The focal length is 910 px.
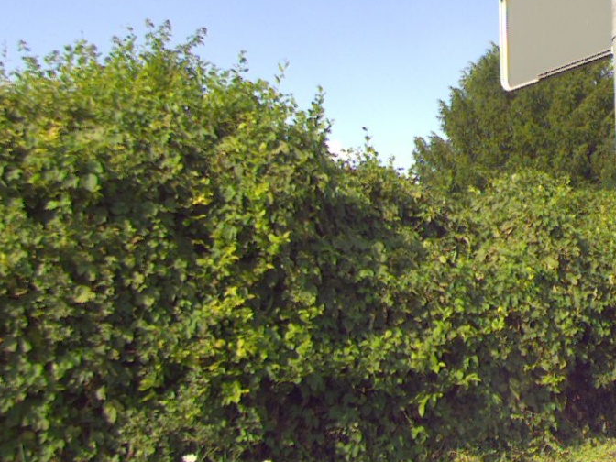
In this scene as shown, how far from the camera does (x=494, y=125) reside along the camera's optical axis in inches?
717

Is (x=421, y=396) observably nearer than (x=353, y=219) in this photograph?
Yes

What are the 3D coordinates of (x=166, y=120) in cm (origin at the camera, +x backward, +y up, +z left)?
(-510, 56, 72)

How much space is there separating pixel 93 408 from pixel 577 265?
3588 millimetres

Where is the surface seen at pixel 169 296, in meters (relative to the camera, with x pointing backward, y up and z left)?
(-5.17, -0.35, 0.73)

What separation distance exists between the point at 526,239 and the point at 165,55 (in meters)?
2.80

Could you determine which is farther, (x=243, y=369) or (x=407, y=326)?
(x=407, y=326)

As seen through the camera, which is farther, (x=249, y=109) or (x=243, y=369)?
(x=249, y=109)

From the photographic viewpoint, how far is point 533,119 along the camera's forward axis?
58.0 feet

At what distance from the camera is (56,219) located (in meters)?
4.92

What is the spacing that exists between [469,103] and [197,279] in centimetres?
1529

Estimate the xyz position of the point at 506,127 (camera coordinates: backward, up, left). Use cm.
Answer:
(-1791, 200, -394)

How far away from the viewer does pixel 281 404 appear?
5623mm

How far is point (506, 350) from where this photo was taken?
5.93 m

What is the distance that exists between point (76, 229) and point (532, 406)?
11.2ft

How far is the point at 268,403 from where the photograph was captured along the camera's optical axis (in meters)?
5.70

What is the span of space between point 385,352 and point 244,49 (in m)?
2.13

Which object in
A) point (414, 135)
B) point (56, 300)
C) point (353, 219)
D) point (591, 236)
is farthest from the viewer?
point (414, 135)

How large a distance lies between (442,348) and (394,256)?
2.13 ft

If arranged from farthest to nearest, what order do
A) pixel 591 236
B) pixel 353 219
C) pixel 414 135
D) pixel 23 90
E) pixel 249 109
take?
pixel 414 135 → pixel 591 236 → pixel 353 219 → pixel 249 109 → pixel 23 90

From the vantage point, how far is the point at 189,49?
22.2ft

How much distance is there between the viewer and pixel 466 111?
19.1m

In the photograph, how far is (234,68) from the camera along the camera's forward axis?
6.89 meters
